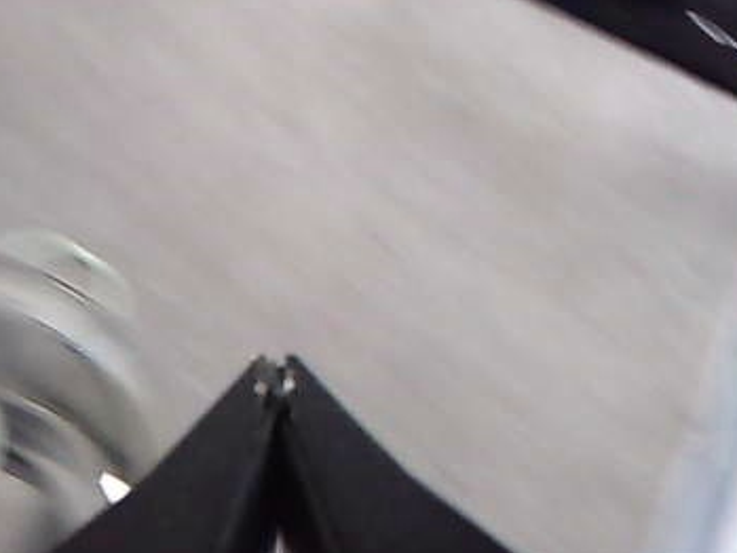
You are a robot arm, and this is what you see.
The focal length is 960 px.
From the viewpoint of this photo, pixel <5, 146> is 71.1 centimetres away.
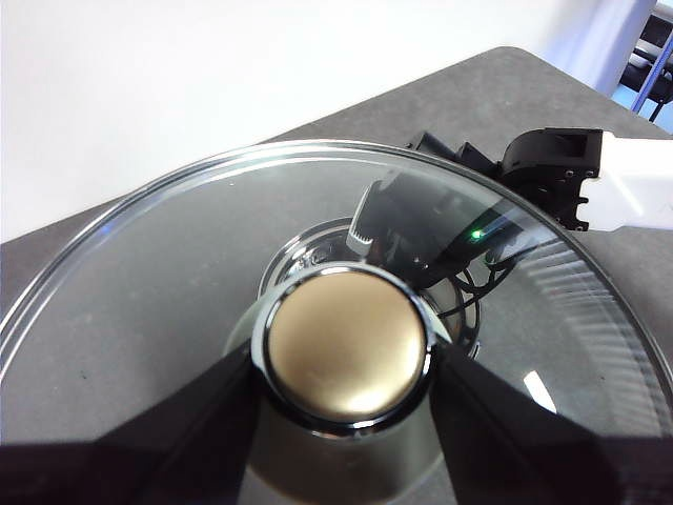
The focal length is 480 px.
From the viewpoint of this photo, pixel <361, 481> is 11.5 centimetres away.
